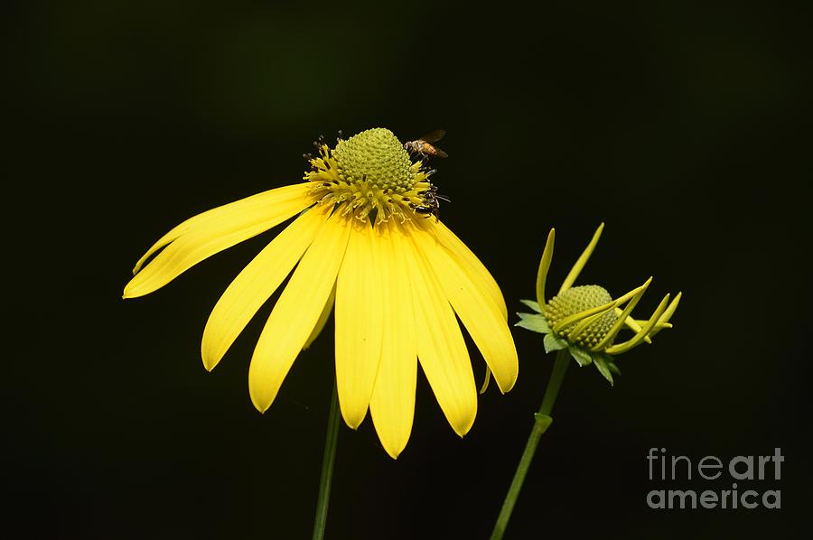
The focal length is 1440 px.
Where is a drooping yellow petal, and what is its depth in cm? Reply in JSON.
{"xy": [395, 352], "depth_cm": 27.3}
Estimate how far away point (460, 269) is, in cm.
30.2
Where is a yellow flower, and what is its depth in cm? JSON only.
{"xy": [365, 283], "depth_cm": 28.5}
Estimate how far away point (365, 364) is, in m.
0.27
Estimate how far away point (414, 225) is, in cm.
30.9
